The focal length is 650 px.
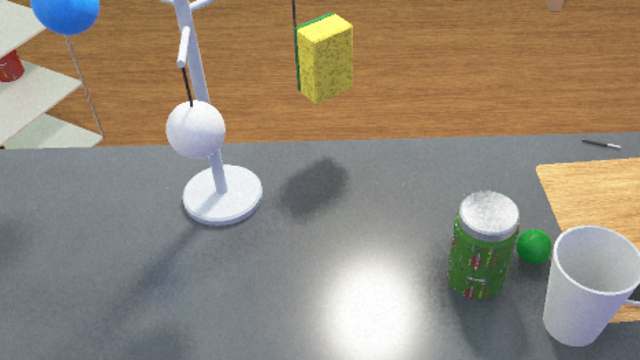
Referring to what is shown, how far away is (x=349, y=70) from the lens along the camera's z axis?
0.814 meters

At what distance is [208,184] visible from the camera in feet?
2.819

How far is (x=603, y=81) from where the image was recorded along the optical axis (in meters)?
2.220

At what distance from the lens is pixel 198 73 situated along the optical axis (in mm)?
715

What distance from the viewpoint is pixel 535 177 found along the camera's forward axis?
863 mm

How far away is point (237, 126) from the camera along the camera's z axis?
212.0cm

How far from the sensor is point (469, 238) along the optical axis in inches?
26.12

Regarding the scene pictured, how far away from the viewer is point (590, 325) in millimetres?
638
